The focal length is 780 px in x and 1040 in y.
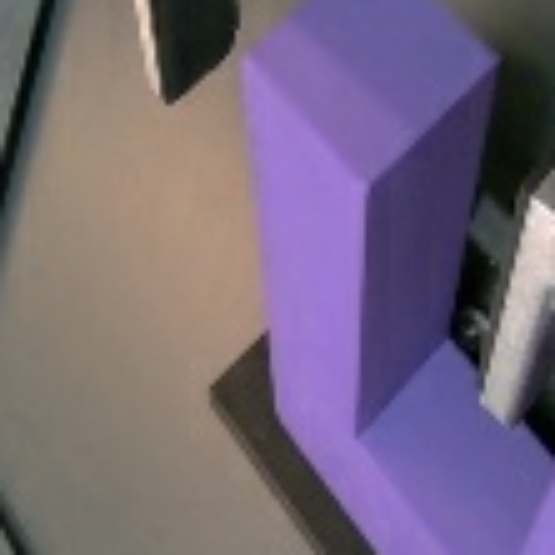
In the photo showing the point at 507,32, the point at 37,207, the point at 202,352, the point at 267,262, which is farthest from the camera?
the point at 37,207

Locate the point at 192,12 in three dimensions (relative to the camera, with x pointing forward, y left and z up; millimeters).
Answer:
(151, 16, 37)

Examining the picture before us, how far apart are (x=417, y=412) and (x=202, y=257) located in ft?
0.379

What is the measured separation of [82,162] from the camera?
0.309 m

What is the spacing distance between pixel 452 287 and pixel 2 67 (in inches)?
8.43

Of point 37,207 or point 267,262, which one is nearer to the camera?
point 267,262

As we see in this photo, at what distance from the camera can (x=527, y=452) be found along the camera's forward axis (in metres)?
0.169

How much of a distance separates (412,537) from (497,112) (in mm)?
87

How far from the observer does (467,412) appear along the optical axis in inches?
6.85

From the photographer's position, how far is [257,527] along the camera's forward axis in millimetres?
263

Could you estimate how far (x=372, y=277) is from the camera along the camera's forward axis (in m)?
0.137

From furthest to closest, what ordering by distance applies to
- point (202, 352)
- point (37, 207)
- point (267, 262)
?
point (37, 207), point (202, 352), point (267, 262)

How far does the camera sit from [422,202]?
137 mm

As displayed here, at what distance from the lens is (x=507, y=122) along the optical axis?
0.202 meters

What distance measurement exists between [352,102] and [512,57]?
9.0 centimetres

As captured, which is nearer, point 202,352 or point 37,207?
point 202,352

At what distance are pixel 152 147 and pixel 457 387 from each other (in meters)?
0.148

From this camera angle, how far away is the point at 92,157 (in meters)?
0.305

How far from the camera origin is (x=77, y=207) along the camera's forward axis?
1.024ft

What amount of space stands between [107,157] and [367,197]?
19.6 centimetres

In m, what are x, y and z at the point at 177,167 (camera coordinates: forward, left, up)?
(0.277, 0.035, 0.028)

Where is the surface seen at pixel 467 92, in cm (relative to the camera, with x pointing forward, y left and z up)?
(12.8, -3.1, 2.2)
